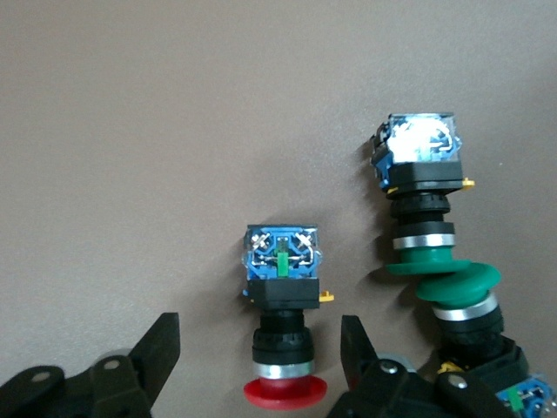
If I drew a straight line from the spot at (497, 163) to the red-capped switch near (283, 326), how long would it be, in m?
0.153 meters

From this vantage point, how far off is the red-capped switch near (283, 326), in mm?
151 millimeters

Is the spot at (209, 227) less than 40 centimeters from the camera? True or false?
true

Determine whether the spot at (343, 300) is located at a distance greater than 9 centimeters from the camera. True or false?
true

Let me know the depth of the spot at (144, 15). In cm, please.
19.1 centimeters

